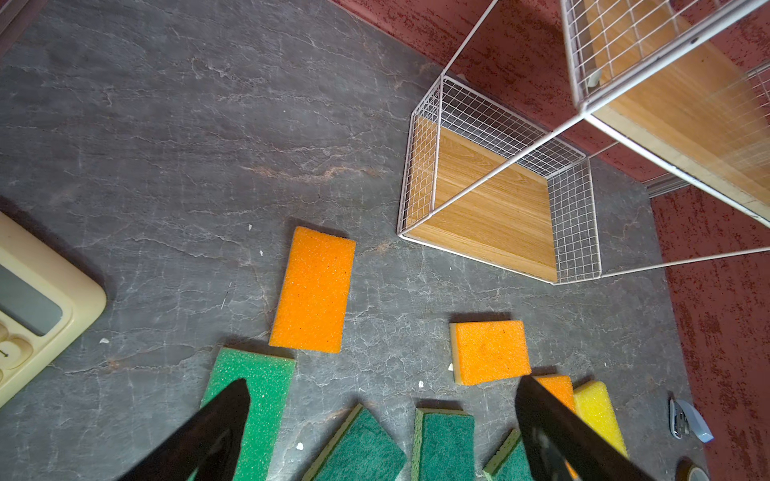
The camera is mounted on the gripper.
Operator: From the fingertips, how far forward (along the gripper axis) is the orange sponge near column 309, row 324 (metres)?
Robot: Approximately 0.150 m
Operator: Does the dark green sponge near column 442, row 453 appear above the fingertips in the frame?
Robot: No
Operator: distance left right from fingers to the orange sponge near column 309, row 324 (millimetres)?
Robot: Left: 72 mm
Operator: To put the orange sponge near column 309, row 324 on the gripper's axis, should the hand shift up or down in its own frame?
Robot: Down
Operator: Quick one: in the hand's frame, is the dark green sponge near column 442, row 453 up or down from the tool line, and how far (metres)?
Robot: Down: 0.242 m
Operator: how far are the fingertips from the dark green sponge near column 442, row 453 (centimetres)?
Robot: Approximately 27.2 cm
